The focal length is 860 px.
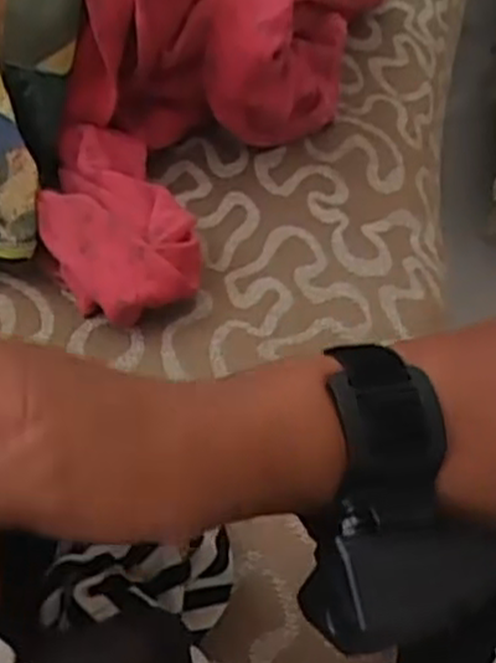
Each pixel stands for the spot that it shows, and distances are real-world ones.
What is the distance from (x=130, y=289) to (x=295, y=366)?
160 mm

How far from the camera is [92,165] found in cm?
51.5

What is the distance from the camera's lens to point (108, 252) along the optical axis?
1.492ft

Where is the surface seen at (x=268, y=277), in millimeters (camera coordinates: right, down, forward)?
(12, -31, 510)

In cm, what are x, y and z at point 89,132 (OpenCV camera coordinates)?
(-9.7, -12.2, 53.5)

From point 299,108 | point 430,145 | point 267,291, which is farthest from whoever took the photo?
point 430,145

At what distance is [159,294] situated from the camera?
447mm

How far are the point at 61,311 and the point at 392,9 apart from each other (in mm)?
398

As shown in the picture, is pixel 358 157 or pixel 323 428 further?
pixel 358 157

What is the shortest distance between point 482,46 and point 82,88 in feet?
3.246

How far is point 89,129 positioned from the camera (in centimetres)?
53.5

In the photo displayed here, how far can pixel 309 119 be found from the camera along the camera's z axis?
1.951ft

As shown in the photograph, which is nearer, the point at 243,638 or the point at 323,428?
the point at 323,428

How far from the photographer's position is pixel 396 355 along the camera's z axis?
0.306 meters

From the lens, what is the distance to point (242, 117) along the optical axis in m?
0.561

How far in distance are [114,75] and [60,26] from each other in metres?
0.041

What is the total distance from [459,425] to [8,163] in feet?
1.008

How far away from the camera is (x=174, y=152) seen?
0.583 m

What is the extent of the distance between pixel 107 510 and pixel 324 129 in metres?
0.417

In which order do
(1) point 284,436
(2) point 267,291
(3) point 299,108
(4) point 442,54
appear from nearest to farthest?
(1) point 284,436 < (2) point 267,291 < (3) point 299,108 < (4) point 442,54

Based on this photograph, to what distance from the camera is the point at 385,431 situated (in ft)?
0.930

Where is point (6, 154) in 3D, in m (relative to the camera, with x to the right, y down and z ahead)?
(-0.135, -0.098, 0.484)

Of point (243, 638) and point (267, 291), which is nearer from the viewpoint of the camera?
point (243, 638)
